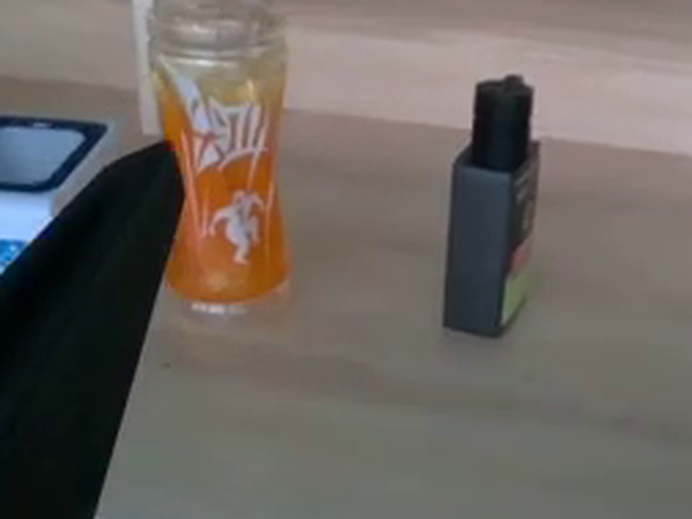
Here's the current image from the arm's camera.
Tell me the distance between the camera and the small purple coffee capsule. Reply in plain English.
This photo doesn't show any small purple coffee capsule.
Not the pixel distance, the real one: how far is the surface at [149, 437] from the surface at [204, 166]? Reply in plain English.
Approximately 0.138 meters.
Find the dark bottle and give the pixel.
[492, 221]
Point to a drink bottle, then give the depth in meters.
[218, 124], 0.449 meters
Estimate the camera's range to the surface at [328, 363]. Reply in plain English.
Maybe 0.522 meters.
